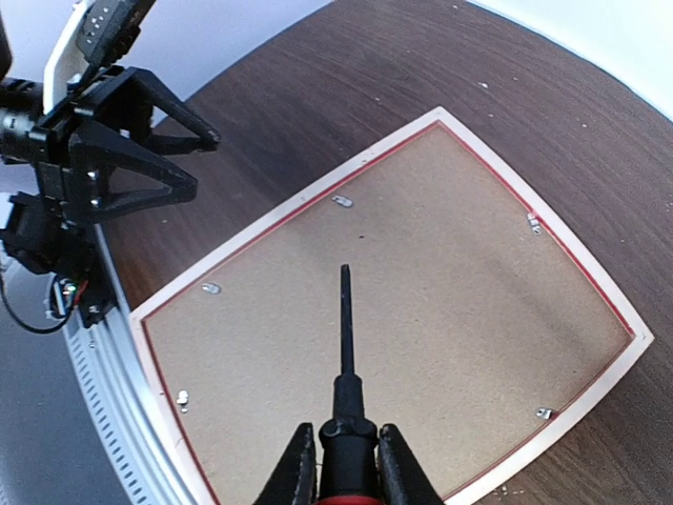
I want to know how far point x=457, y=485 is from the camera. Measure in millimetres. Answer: Depth: 238 millimetres.
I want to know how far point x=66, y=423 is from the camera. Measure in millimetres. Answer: Depth: 340 millimetres.
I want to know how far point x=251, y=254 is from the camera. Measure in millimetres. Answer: Depth: 365 millimetres.
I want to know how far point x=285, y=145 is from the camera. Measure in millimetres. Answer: Depth: 427 millimetres.
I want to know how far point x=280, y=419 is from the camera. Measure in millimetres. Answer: Depth: 291 millimetres.
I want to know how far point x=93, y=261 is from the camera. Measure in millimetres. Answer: Depth: 421 millimetres.
